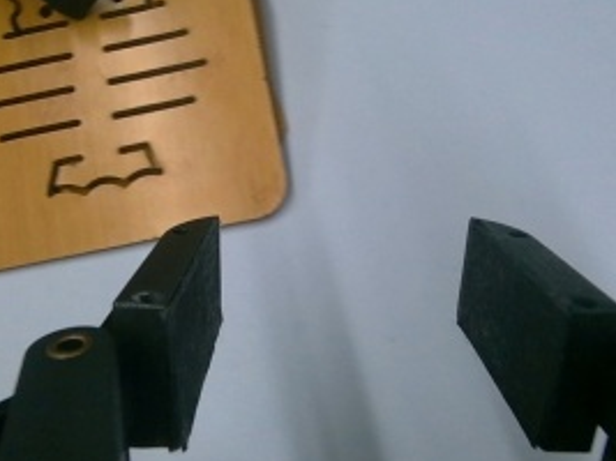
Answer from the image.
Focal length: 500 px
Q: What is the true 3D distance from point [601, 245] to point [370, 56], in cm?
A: 12.3
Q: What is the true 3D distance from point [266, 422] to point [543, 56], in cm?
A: 19.2
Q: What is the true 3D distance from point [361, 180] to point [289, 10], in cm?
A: 10.2
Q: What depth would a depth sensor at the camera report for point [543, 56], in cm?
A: 22.2
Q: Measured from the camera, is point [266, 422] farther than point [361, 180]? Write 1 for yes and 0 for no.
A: 0
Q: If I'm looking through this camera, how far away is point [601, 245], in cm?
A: 18.5
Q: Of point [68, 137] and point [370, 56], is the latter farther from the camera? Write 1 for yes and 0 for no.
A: 1
